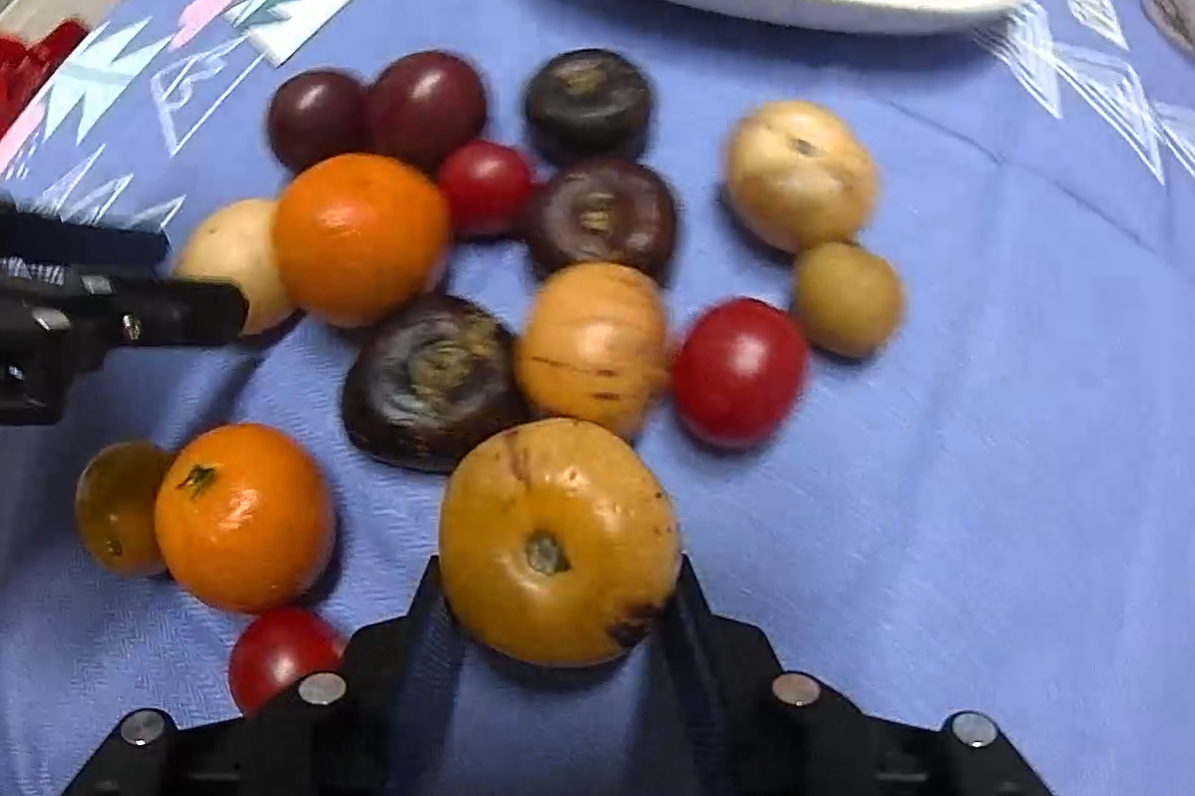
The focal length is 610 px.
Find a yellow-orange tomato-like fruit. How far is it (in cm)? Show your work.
Position in the image: (557, 529)
Opposite edges: (560, 419), (560, 664)
Size in pixels = 664 - 419 = 245 px
Actual size ≈ 4.2 cm
Depth = focal length * actual size / size in pixels = 610 * 4.2 / 245 = 10.5 cm
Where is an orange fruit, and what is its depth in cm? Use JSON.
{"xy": [363, 226], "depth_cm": 13.4}
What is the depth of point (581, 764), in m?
0.12
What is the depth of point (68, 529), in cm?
16.0
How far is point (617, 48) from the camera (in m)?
0.19
